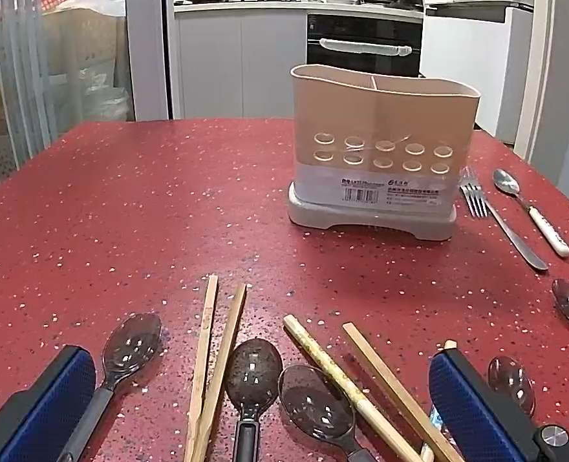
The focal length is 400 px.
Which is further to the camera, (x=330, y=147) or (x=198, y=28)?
(x=198, y=28)

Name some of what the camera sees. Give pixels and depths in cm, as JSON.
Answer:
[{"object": "beige utensil holder", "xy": [382, 155], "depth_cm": 31.0}, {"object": "red table", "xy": [101, 232], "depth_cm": 34.2}]

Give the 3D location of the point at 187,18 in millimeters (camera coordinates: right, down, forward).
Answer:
(-505, -1142, 1876)

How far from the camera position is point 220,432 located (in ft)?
0.60

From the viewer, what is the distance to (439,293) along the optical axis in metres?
0.28

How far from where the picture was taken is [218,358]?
0.707ft

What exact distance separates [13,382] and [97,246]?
15.3 cm

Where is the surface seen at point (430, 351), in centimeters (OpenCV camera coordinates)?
(9.3, 7.5, 23.1)

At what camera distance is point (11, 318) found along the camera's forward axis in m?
0.24

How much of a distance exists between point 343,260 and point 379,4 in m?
1.99

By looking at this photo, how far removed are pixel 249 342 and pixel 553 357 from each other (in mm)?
208

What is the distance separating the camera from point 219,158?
500mm

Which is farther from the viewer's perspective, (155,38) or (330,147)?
(155,38)

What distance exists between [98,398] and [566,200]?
0.54 m

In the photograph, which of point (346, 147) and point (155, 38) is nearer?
point (346, 147)

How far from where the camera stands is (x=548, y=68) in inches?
18.69

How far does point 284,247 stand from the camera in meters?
0.33

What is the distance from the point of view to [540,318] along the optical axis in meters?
0.25
